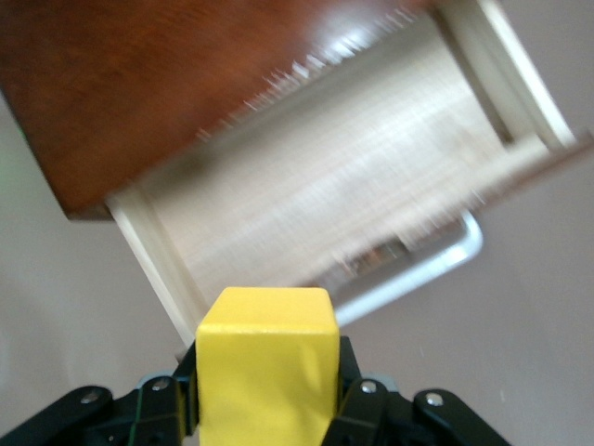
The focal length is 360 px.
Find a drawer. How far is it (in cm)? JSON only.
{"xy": [364, 152], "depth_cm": 31.4}
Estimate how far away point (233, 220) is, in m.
0.327
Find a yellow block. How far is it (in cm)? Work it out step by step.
Pixel: (266, 350)
Edges: (197, 367), (337, 367)
Apparent size = 337 - 197 = 140 px
Physical size ≈ 5.1 cm
Distance = focal length · physical size / apparent size = 360 · 5.1 / 140 = 13.1 cm
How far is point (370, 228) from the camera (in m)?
0.315
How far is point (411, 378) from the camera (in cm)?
42.5
